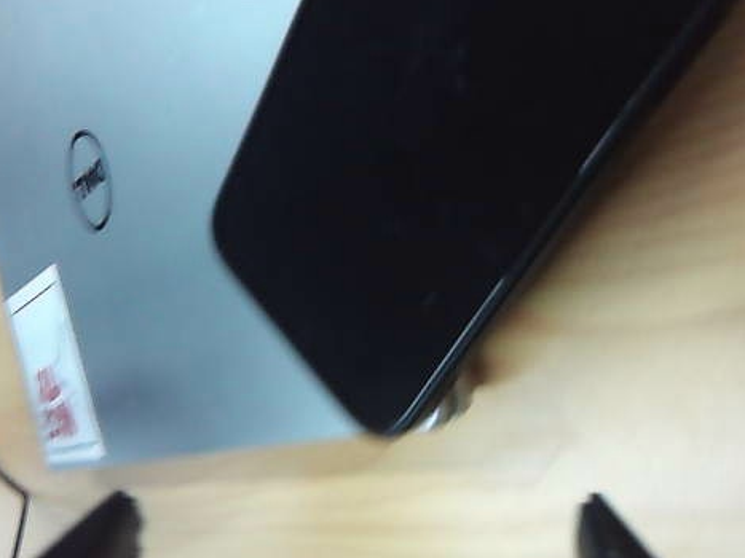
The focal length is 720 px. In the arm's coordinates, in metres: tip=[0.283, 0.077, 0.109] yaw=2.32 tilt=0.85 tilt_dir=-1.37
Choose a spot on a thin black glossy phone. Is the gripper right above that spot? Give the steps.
Thin black glossy phone: at (503, 8)
Where the gripper would land: (650, 386)
Offset right in the picture ~ -0.021 m
Offset up in the picture ~ 0.074 m
Picture right, in the arm's axes = (cos(yaw), sin(yaw)) = (cos(2.32), sin(2.32)) = (-0.681, 0.732)
Picture up, in the arm's axes = (-sin(yaw), cos(yaw)) = (-0.732, -0.681)
Move = offset right * picture right + offset up * picture up = -0.021 * (-0.681, 0.732) + 0.074 * (-0.732, -0.681) = (-0.040, -0.066) m
New position = tip + move = (0.283, 0.077) + (-0.040, -0.066) = (0.243, 0.011) m
Distance to move = sqrt((-0.040)**2 + (-0.066)**2) = 0.077 m
Lined up (within 0.02 m)? 0.077 >= 0.02, so no
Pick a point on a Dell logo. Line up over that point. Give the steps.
Dell logo: at (88, 161)
Where the gripper would land: (650, 386)
Offset right in the picture ~ -0.232 m
Offset up in the picture ~ 0.035 m
Picture right, in the arm's axes = (cos(yaw), sin(yaw)) = (cos(2.32), sin(2.32)) = (-0.681, 0.732)
Picture up, in the arm's axes = (-sin(yaw), cos(yaw)) = (-0.732, -0.681)
Move = offset right * picture right + offset up * picture up = -0.232 * (-0.681, 0.732) + 0.035 * (-0.732, -0.681) = (0.132, -0.194) m
New position = tip + move = (0.283, 0.077) + (0.132, -0.194) = (0.415, -0.117) m
Distance to move = sqrt(0.132**2 + (-0.194)**2) = 0.235 m
Lined up before moving (within 0.02 m)? 0.235 >= 0.02, so no
